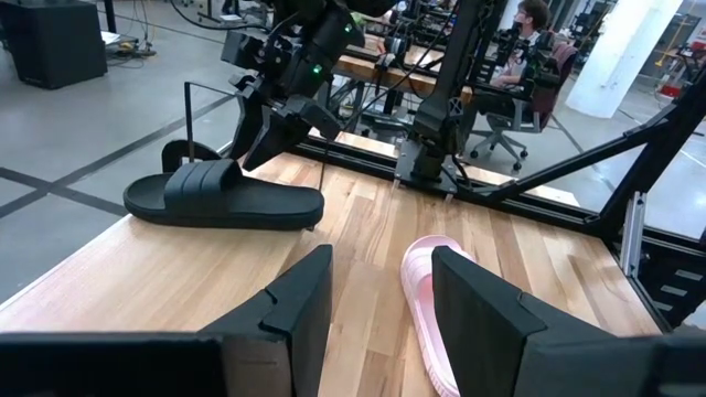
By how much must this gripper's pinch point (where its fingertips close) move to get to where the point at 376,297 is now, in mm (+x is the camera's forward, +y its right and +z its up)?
(352, 18, -104)

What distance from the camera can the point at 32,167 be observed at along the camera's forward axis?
189.5cm

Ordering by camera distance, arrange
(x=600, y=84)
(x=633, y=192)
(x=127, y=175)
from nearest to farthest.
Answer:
(x=633, y=192) → (x=127, y=175) → (x=600, y=84)

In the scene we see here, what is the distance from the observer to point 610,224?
673mm

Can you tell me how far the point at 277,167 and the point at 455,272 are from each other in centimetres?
63.8

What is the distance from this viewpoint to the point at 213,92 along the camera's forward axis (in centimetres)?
333.7

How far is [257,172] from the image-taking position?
65.8 cm

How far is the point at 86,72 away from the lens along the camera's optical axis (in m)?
2.924

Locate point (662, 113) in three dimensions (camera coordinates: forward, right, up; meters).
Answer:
(0.577, 0.501, 0.145)

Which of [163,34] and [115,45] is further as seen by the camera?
[163,34]

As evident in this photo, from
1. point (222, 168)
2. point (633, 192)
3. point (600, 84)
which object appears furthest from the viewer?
point (600, 84)

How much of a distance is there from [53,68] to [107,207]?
172.2cm

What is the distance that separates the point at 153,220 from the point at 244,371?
0.462 metres

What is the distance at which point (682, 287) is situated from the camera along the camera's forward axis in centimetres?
69.9

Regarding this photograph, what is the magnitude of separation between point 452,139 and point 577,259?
305mm

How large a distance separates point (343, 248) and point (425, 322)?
16.5 cm

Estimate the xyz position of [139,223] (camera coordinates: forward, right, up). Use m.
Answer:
(0.431, -0.262, -0.026)

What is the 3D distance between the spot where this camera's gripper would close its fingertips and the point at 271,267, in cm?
31.9

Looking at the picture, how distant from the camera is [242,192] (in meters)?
0.485

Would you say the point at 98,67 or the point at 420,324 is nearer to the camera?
the point at 420,324

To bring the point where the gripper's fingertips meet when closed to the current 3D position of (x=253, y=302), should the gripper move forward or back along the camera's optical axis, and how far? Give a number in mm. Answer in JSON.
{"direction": "back", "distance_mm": 40}

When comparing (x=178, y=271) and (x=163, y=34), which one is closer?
(x=178, y=271)

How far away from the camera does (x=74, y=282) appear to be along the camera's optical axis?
341 mm

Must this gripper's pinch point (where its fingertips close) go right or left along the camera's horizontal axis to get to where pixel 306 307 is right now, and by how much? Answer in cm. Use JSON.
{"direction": "left", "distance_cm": 1.9}

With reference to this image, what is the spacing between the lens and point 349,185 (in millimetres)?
686

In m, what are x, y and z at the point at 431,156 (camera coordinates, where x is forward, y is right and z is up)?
(0.702, 0.150, 0.090)

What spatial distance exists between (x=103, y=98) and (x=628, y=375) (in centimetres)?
346.7
